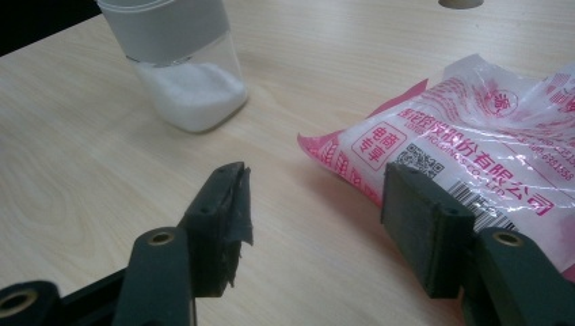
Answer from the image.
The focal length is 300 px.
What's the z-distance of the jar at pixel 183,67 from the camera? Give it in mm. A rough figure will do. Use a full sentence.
The range from the camera to the jar at pixel 183,67 is 217 millimeters.
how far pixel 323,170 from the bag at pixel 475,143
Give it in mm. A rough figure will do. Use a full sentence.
Measured in 3D, the distance from pixel 323,170 to the bag at pixel 475,143 is 97 millimeters.
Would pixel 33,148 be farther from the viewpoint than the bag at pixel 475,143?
yes
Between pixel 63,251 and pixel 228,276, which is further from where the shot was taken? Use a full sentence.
Of pixel 228,276 and pixel 63,251, the one farther from the camera is pixel 63,251.
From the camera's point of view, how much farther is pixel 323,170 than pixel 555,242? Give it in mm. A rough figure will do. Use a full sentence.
The difference in camera distance, pixel 323,170 minus pixel 555,242, is 97 millimeters.
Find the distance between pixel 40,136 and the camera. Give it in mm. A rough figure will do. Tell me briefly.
The depth of pixel 40,136 is 292 millimeters.
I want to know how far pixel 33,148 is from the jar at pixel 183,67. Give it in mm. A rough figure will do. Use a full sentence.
The distance separating pixel 33,148 and the jar at pixel 183,67 is roughly 186 millimeters.
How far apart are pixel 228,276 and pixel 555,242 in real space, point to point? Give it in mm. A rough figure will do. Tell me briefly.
distance from pixel 228,276 to pixel 555,242 is roughly 121 millimeters
